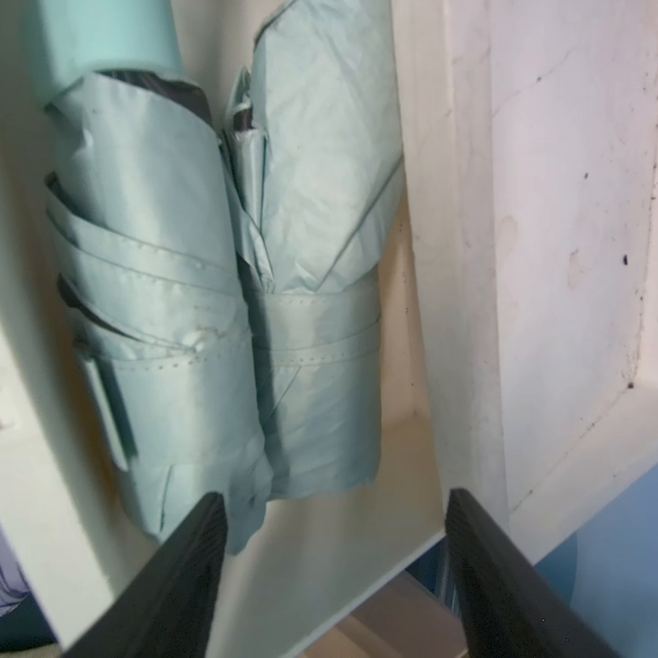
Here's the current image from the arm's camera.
Tell me the end-effector-frame translation to the pale green umbrella at (313, 115). I need it in m. A rough figure will do. 0.01 metres left, 0.09 metres up, 0.06 metres forward
